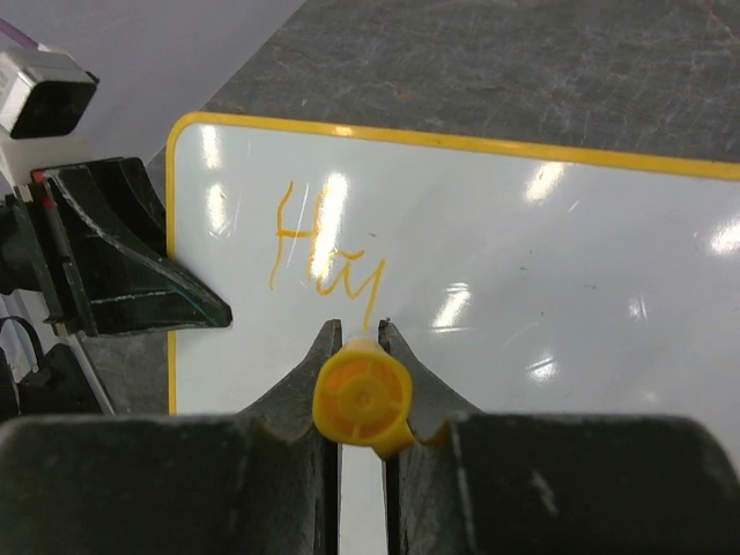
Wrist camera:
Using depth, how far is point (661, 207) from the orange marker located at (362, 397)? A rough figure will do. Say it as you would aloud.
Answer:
Fifteen centimetres.
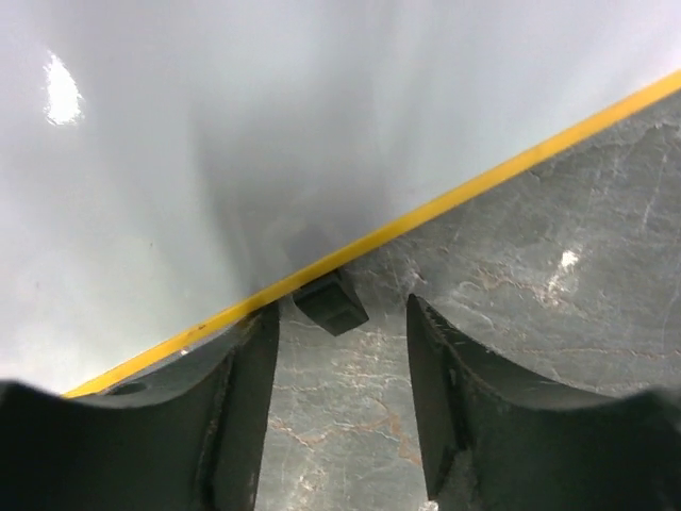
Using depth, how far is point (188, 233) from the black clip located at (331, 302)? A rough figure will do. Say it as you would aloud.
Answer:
Five centimetres.
